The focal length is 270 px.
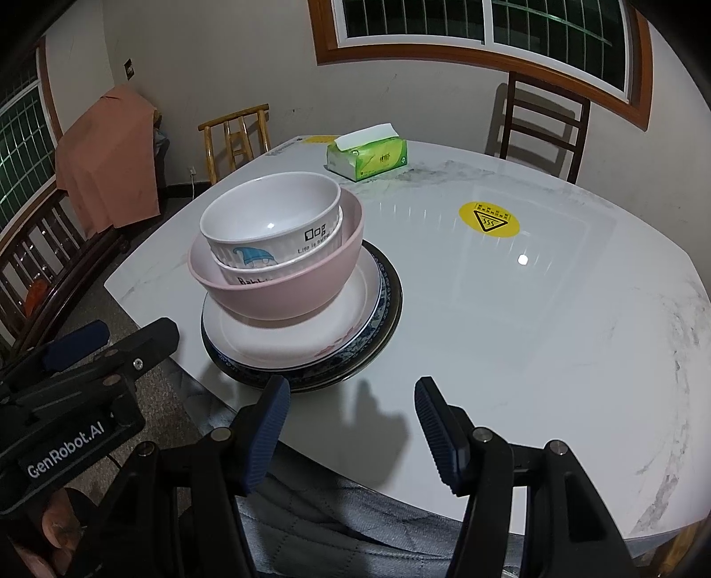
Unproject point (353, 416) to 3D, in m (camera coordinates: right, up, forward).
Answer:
(0.002, -0.086, 0.204)

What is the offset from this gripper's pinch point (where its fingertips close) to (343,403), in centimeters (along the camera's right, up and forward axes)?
(-0.7, -4.1, 8.2)

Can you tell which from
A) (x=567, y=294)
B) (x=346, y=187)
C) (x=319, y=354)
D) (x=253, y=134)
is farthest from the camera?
(x=253, y=134)

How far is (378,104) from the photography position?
0.983 metres

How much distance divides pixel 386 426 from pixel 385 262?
15.9 centimetres

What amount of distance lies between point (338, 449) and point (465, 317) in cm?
16.9

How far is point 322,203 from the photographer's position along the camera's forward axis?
22.6 cm

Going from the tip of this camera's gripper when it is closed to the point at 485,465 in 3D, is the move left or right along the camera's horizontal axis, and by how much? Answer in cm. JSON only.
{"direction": "right", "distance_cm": 3.6}

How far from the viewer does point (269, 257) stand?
17.1cm

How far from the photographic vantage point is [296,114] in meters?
1.150

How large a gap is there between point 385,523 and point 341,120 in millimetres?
1438

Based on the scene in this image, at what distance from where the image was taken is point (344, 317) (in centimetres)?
24.5

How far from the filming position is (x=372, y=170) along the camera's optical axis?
17.85 inches

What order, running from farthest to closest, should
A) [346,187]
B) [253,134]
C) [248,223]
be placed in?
[253,134], [346,187], [248,223]

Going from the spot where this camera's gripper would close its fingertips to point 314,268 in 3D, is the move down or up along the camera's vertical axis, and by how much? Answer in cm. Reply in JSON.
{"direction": "up", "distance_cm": 6.1}

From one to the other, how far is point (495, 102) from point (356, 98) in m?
0.625

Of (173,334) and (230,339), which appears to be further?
(230,339)

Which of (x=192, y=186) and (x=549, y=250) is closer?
(x=549, y=250)

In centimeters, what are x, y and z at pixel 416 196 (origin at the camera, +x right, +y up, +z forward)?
(10.6, 17.9, 40.8)

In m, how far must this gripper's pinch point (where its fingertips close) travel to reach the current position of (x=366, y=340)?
0.086

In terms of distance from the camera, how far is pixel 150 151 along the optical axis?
134.8cm

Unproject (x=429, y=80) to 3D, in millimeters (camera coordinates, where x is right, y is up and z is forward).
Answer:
(329, 947, 808)

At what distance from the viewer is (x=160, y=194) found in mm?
2040

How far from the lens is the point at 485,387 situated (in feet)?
0.672

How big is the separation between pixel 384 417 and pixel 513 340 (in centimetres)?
14.4

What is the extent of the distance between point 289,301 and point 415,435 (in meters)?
0.137

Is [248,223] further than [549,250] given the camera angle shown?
No
